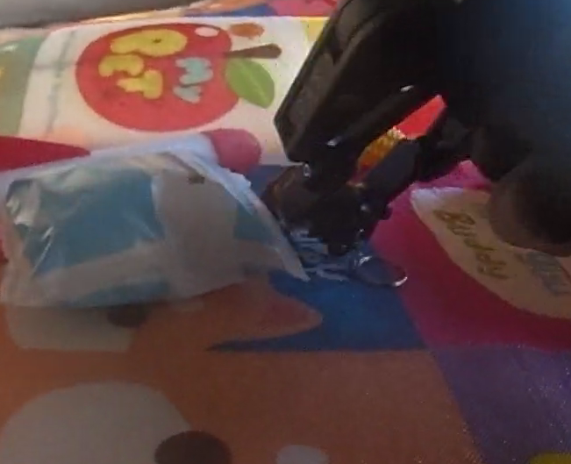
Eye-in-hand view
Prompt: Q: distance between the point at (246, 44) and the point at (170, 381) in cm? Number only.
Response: 31.3

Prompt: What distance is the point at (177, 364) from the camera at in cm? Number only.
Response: 22.5

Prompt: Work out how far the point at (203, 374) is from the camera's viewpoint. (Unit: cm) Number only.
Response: 22.1

